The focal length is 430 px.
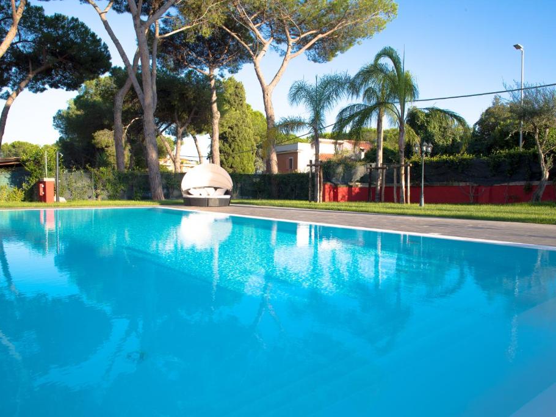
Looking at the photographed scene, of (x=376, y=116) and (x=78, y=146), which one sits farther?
(x=78, y=146)

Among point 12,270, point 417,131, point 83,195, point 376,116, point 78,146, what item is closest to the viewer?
point 12,270

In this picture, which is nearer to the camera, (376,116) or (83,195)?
(376,116)

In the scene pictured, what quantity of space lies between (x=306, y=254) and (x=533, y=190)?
15.0 metres

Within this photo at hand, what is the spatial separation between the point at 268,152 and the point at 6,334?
20.8 metres

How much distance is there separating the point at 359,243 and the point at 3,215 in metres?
12.1

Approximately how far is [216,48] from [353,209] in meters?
14.9

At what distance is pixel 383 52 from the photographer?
18.3 meters

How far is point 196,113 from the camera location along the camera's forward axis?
28.0 meters

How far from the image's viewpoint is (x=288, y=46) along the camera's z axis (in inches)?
908

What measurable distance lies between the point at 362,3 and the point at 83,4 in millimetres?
14011

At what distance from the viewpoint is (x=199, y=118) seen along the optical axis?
28.2m

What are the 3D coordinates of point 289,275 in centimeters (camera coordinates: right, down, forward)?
(14, 79, 509)

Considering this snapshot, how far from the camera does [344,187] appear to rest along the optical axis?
2316 centimetres

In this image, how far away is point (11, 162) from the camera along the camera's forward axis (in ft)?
68.3

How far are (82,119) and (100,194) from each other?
35.0 feet

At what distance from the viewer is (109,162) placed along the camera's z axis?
3121 cm

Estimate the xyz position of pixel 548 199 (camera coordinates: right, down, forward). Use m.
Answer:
(10.68, -0.34, 17.09)

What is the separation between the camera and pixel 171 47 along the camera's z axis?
24563 mm

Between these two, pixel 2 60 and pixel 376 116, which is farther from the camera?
pixel 2 60

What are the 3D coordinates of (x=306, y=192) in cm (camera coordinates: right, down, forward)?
(154, -87, 2357)

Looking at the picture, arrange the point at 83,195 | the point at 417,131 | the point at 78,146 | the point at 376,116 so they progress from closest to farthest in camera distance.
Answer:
the point at 376,116 < the point at 83,195 < the point at 417,131 < the point at 78,146

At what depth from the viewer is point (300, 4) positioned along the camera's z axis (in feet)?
71.8
